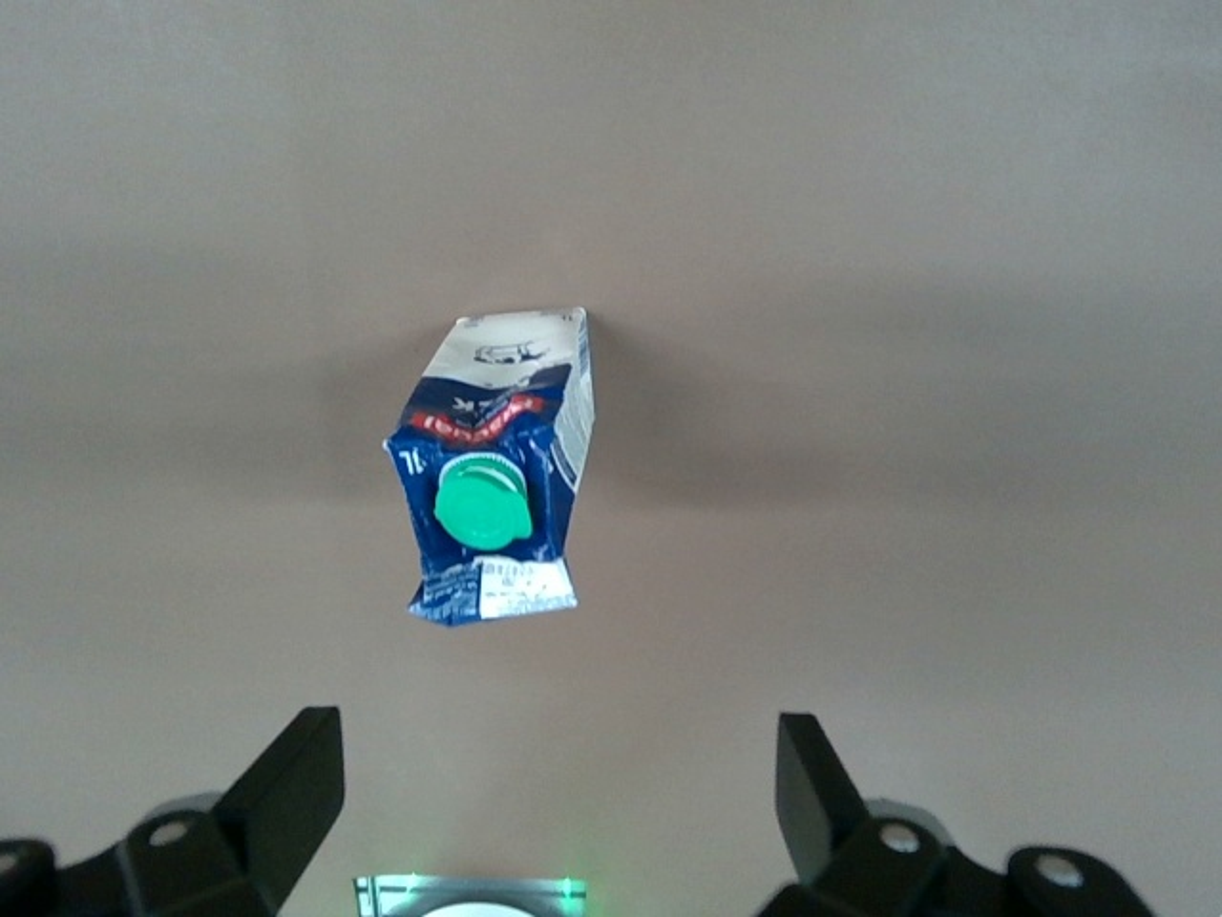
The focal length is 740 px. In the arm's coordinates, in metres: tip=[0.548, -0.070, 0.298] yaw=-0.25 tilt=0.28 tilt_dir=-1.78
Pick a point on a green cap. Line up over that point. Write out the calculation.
Green cap: at (482, 507)
Where the gripper would land: (581, 427)
Error right in the picture ~ -0.033 m
Error up in the picture ~ 0.007 m (as if seen from straight overhead; perspective puts the point's pixel below the landing spot)
Picture right, in the arm's axes = (cos(yaw), sin(yaw)) = (cos(-0.25), sin(-0.25)) = (0.969, -0.247)
Picture up, in the arm's axes = (-sin(yaw), cos(yaw)) = (0.247, 0.969)
Move = error right * picture right + error up * picture up = -0.033 * (0.969, -0.247) + 0.007 * (0.247, 0.969) = (-0.030, 0.015) m
Target = tip + move = (0.548, -0.070) + (-0.030, 0.015) = (0.518, -0.055) m
Length of the move = sqrt((-0.030)**2 + 0.015**2) = 0.034 m
Lined up to begin with (within 0.02 m)? 0.034 >= 0.02, so no
